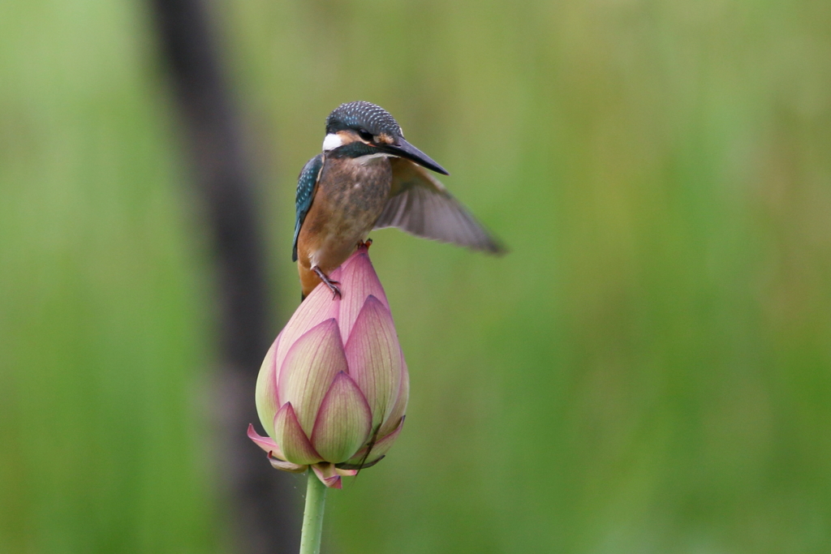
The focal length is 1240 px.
Operator: To grasp the lotus flower bud seen at (333, 380), what opening width is needed in inches?
Robot: 2.6 inches
Operator: Give your best guess for how wide the kingfisher seen at (372, 195) is. Give it in inches.
Robot: 3.5 inches
Operator: How long is the lotus flower bud seen at (333, 380), as best you can tell in inches?
Robot: 4.0 inches
Operator: the lotus flower bud seen at (333, 380) vs the kingfisher seen at (372, 195), which is further away
Robot: the kingfisher
